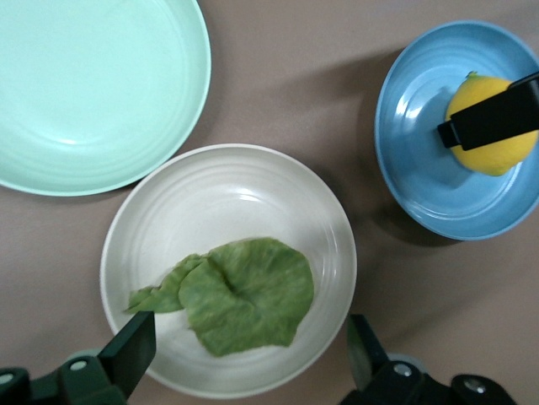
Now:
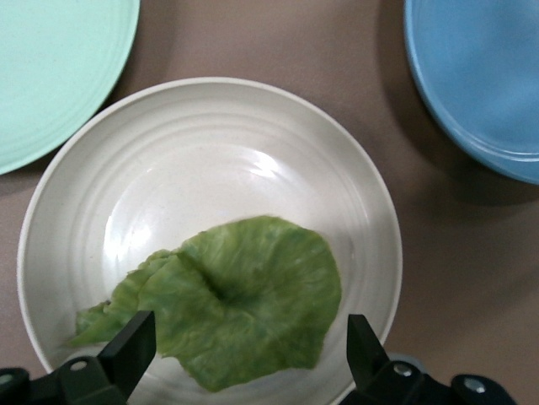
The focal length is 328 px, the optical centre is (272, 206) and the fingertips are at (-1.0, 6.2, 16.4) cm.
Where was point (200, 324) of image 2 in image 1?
[219, 308]
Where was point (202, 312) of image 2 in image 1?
[221, 299]
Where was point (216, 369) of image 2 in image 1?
[222, 340]
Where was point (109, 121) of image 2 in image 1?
[175, 164]
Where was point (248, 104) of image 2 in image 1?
[266, 161]
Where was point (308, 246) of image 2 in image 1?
[295, 262]
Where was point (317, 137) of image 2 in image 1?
[308, 188]
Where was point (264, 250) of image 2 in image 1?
[265, 261]
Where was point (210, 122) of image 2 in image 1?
[238, 169]
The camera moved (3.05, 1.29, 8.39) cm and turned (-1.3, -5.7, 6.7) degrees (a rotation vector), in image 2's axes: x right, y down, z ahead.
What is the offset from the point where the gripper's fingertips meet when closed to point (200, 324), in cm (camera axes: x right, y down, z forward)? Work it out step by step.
Match in image 1: (219, 308)
Lens distortion: small
Corrected for the turn = (219, 308) rotated by (1.3, 5.7, -6.7) degrees = (264, 303)
Disparity in x = 264 - 200 = 64 px
Pixels from centre = 264 - 272 = -8 px
Depth = (focal length * move right - pixels from centre * move ahead) / disparity = (328 * 3.05 - (-8) * 8.39) / 64 = (1000.4 - (-67.12)) / 64 = 1067.52 / 64 = 16.7 cm
Right of the camera = (x - centre x) * depth / focal length = (200 - 272) * 16.7 / 328 = -3.7 cm
Down from the camera = (y - centre y) * depth / focal length = (324 - 206) * 16.7 / 328 = 6.0 cm
Offset = (right, down, depth) - fingertips = (-3.7, 6.0, 16.7) - (-1.0, 6.2, 16.4) = (-2.7, -0.2, 0.3) cm
Between the fingers? maybe
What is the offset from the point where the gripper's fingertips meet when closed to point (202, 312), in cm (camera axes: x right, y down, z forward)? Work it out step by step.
Match in image 1: (221, 299)
Lens distortion: small
Corrected for the turn = (221, 299) rotated by (1.3, 5.7, -6.7) degrees = (265, 294)
Disparity in x = 265 - 202 = 63 px
Pixels from centre = 265 - 272 = -7 px
Depth = (focal length * move right - pixels from centre * move ahead) / disparity = (328 * 3.05 - (-7) * 8.39) / 63 = (1000.4 - (-58.73)) / 63 = 1059.13 / 63 = 16.8 cm
Right of the camera = (x - centre x) * depth / focal length = (202 - 272) * 16.8 / 328 = -3.6 cm
Down from the camera = (y - centre y) * depth / focal length = (312 - 206) * 16.8 / 328 = 5.4 cm
Offset = (right, down, depth) - fingertips = (-3.6, 5.4, 16.8) - (-1.0, 6.2, 16.4) = (-2.6, -0.8, 0.4) cm
Between the fingers? maybe
